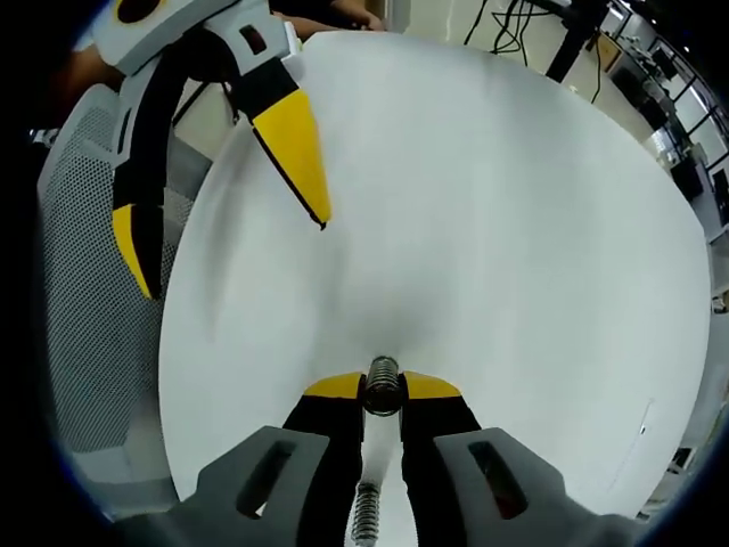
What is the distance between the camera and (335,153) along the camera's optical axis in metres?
0.169

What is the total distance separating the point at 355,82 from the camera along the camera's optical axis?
7.42 inches

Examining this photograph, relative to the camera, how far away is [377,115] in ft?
0.579

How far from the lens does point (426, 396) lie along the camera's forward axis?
81mm

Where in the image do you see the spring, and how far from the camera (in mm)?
(384,386), 95 mm

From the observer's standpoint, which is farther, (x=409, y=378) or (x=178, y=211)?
(x=178, y=211)

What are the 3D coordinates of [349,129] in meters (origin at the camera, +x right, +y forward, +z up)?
(-0.020, 0.174, 0.116)

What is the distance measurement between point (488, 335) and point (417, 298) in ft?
0.174

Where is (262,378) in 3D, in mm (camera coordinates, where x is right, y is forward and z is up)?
(-74, 137, -72)

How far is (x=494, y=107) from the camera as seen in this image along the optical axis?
0.587 feet

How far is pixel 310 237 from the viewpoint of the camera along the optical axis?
0.155 m

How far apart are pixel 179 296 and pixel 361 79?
0.265 metres

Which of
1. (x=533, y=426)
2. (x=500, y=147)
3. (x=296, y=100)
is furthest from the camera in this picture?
(x=500, y=147)

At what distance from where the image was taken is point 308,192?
0.073 meters

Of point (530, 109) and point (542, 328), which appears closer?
point (542, 328)

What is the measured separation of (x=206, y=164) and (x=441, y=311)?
0.244 meters

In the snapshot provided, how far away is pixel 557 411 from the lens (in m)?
0.123

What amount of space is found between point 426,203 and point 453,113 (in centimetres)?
10.4
